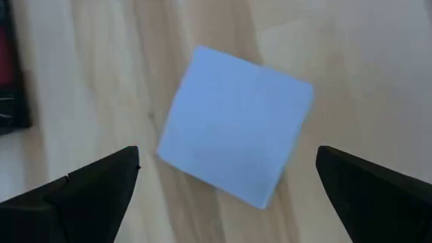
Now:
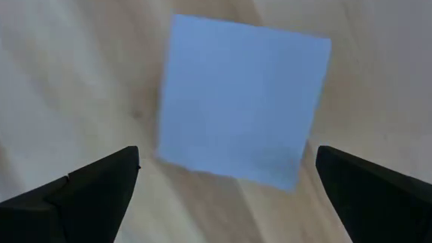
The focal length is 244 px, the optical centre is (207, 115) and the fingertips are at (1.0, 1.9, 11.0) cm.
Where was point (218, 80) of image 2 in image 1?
[219, 100]
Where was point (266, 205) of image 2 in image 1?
[237, 221]
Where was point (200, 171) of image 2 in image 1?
[187, 173]
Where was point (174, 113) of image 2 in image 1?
[180, 120]
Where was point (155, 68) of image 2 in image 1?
[175, 84]
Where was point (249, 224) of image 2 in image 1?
[218, 236]
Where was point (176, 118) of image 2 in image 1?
[181, 124]
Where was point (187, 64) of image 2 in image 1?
[199, 84]
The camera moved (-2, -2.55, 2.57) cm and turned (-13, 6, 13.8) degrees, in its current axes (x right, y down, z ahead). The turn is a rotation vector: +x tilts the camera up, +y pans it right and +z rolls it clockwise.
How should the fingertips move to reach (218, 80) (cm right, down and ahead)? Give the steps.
Same point in image 1: (219, 100)
Lens distortion: small
Corrected for the turn = (219, 100) rotated by (13, -6, -13.8) degrees = (183, 44)
Shift in y = 44 - 80 = -36 px
Pixels from centre = 44 - 115 = -71 px
Depth = (focal length * move down - pixels from centre * move ahead) / shift = (244 * (-2.55) - (-71) * 2.57) / (-36) = (-622.2 - (-182.47)) / (-36) = -439.73 / (-36) = 12.2 cm
Right of the camera = (x - centre x) * depth / focal length = (218 - 207) * 12.2 / 244 = 0.5 cm
Down from the camera = (y - centre y) * depth / focal length = (80 - 115) * 12.2 / 244 = -1.8 cm
Offset = (right, down, depth) - fingertips = (0.5, -1.8, 12.2) - (1.0, 1.9, 11.0) = (-0.5, -3.7, 1.2) cm
If I closed now, would that point be between the fingertips? no
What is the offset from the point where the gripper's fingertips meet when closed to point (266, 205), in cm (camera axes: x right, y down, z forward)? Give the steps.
Same point in image 1: (237, 221)
Lens distortion: small
Corrected for the turn = (237, 221) rotated by (13, -6, -13.8) degrees = (227, 154)
Shift in y = 154 - 205 = -51 px
Pixels from centre = 154 - 115 = 39 px
Depth = (focal length * move down - pixels from centre * move ahead) / shift = (244 * (-2.55) - 39 * 2.57) / (-51) = (-622.2 - 100.23) / (-51) = -722.43 / (-51) = 14.2 cm
Right of the camera = (x - centre x) * depth / focal length = (266 - 207) * 14.2 / 244 = 3.4 cm
Down from the camera = (y - centre y) * depth / focal length = (205 - 115) * 14.2 / 244 = 5.2 cm
Offset = (right, down, depth) - fingertips = (3.4, 5.2, 14.2) - (1.0, 1.9, 11.0) = (2.4, 3.3, 3.2) cm
If I closed now, would that point be between the fingertips? no
